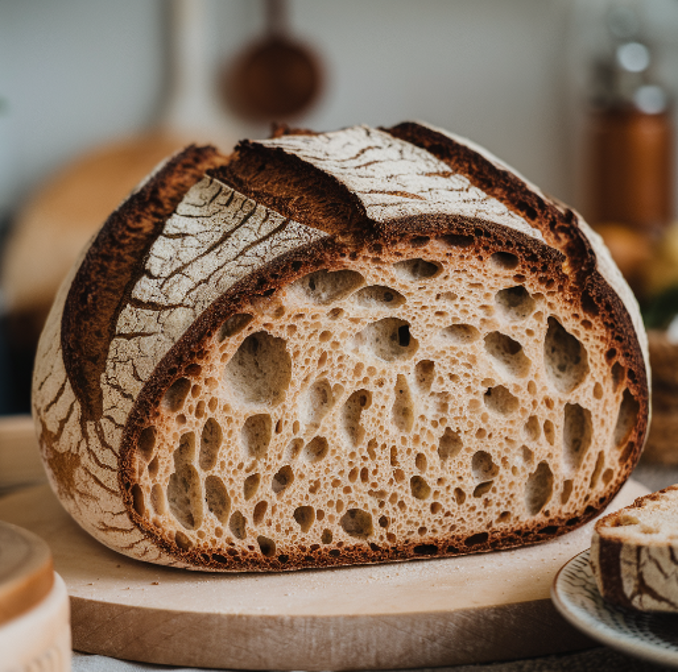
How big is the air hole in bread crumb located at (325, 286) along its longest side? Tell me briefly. Looks like 2.7cm.
